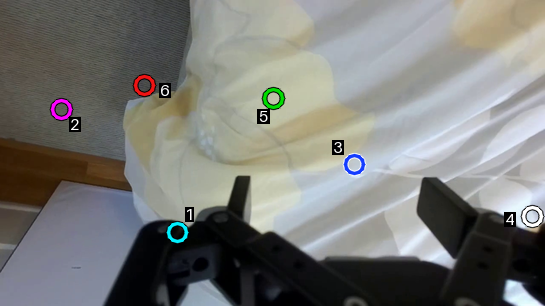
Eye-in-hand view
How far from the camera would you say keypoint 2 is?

approximately 95.3 cm

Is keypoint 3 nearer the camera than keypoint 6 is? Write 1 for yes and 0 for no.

1

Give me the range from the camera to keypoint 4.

approximately 47.1 cm

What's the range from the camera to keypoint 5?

approximately 34.6 cm

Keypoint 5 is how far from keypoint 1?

approximately 25.9 cm

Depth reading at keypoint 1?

approximately 10.5 cm

